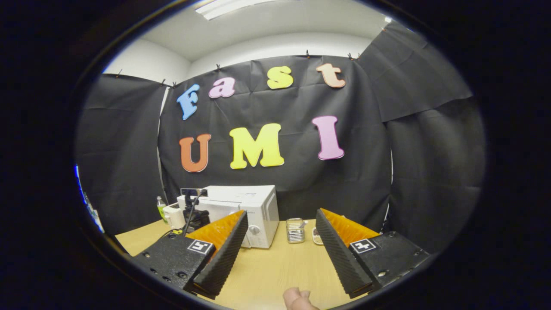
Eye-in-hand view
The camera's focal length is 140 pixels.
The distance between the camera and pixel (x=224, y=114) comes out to 89.1 centimetres.
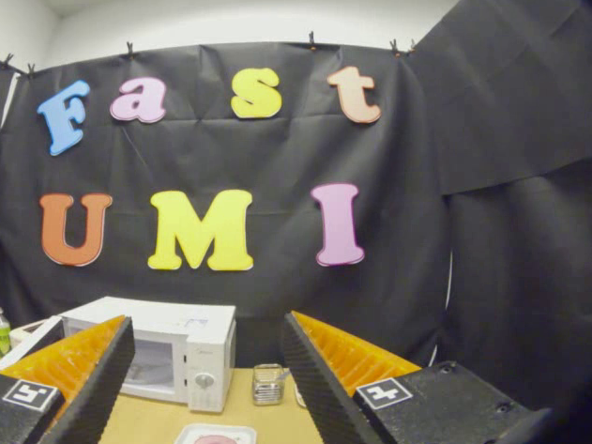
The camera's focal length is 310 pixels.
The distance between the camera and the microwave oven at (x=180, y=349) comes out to 55.7 centimetres.
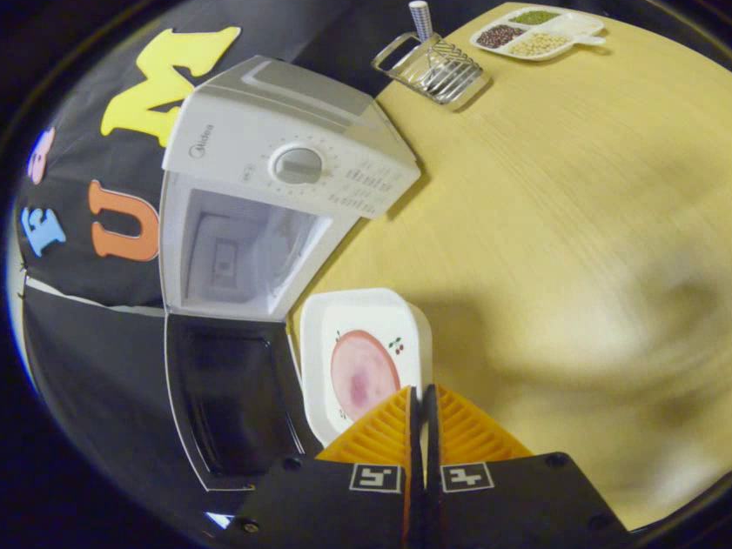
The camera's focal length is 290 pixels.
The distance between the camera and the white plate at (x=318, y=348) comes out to 26.2 centimetres.
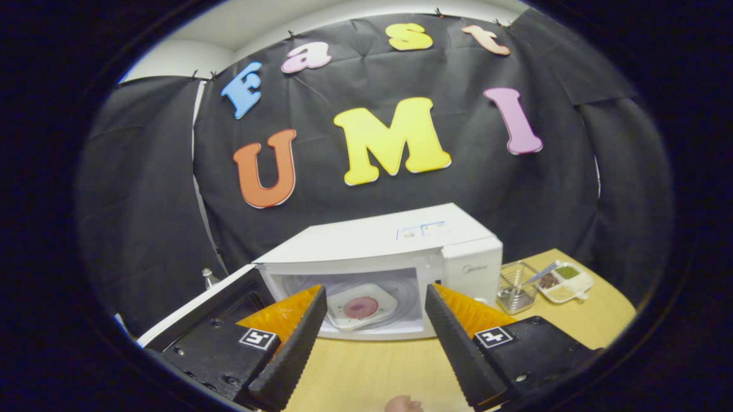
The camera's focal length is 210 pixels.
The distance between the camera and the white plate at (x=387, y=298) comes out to 42.9 centimetres.
